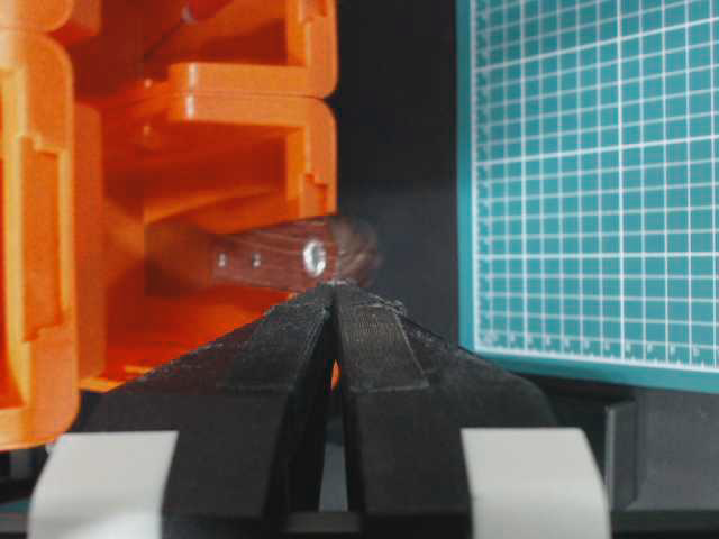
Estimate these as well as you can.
- the rack bin at (225, 124) depth: 242 millimetres
- camera range to the point at (87, 318): 215 millimetres
- dist the scraper handle at (288, 256) to the rack bin at (225, 124): 54 millimetres
- Distance (the point at (686, 359), the point at (702, 340)): 11 millimetres
